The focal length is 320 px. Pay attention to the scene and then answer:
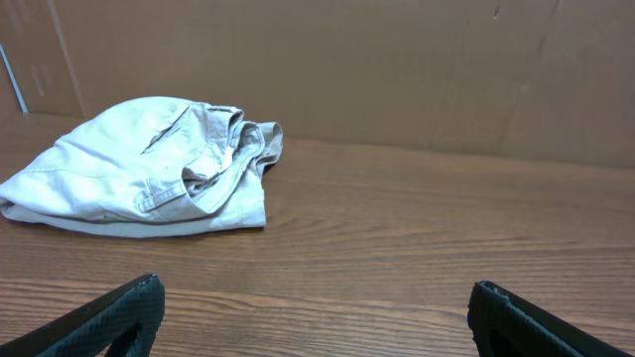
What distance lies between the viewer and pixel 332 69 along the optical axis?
56.2 cm

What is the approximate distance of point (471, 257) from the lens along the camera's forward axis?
1.221 ft

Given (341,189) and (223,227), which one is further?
(341,189)

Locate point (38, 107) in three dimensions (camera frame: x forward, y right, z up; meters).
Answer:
(0.596, -0.524, 0.134)

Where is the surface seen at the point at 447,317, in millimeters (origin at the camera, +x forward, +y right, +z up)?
(296, 120, -128)

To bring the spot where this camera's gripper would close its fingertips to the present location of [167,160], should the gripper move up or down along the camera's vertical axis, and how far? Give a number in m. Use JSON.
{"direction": "up", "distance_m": 0.059}

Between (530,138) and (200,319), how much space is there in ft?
2.189

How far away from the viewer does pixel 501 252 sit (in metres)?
0.387

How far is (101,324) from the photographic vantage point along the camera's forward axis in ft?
0.226

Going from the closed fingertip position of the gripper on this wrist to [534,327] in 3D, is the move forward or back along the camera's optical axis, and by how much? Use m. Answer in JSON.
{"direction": "back", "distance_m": 0.027}

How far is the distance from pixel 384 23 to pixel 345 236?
36.0 cm

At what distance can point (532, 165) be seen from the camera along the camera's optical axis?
623 millimetres

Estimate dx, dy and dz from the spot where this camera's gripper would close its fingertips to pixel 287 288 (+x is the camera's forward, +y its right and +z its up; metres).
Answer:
(0.213, -0.029, -0.070)

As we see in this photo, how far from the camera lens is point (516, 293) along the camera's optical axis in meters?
0.331

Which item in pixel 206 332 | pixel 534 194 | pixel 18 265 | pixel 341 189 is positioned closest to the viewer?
pixel 206 332

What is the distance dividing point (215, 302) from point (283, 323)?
0.064m

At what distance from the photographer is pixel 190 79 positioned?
22.41 inches

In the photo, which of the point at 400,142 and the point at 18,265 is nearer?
the point at 18,265

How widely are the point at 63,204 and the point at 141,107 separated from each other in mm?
220

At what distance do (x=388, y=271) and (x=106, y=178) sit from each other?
32.2 centimetres

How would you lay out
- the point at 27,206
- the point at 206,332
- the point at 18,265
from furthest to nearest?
the point at 27,206, the point at 18,265, the point at 206,332

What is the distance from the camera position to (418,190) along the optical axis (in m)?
0.492

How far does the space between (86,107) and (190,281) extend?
0.484 m

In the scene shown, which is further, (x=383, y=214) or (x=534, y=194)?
(x=534, y=194)

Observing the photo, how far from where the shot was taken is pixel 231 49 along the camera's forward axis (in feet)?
1.781

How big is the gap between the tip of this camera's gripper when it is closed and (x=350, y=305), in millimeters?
221

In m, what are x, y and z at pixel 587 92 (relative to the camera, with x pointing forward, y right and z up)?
(0.591, 0.499, 0.161)
